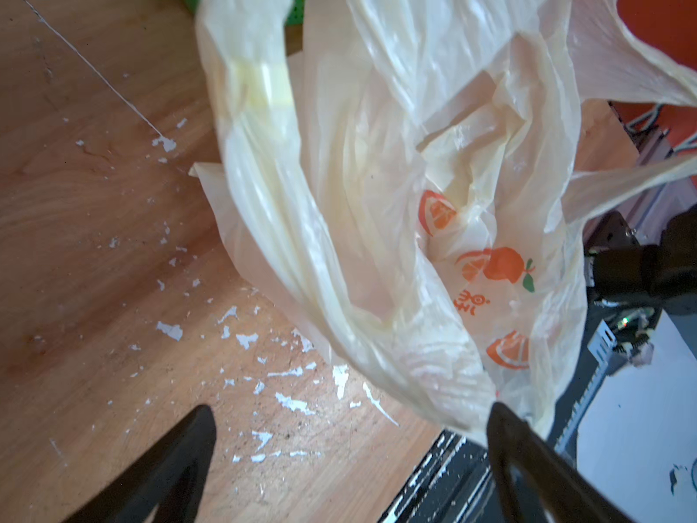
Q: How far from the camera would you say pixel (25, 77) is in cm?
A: 21.3 cm
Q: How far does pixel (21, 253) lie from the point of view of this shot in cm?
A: 20.3 cm
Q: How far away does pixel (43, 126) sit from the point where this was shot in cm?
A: 21.4 cm
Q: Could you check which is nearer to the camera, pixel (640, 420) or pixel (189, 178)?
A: pixel (189, 178)
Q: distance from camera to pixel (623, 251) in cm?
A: 34.1 cm
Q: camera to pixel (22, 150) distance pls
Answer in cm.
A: 20.9 cm
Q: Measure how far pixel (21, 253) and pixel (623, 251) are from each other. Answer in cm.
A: 56.4 cm
